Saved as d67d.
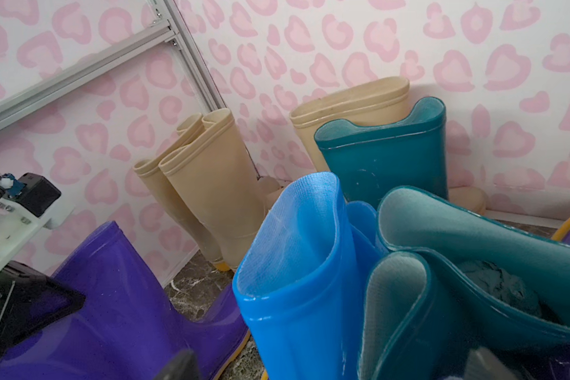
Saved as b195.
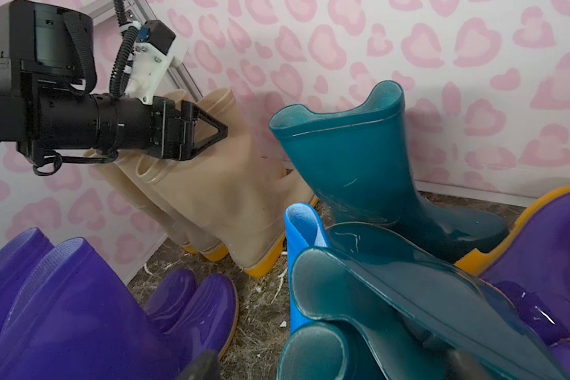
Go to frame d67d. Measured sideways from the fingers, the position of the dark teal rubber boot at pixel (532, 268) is 11.9 centimeters to the right.
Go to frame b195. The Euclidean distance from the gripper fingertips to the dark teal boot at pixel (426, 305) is 10.4 centimeters.
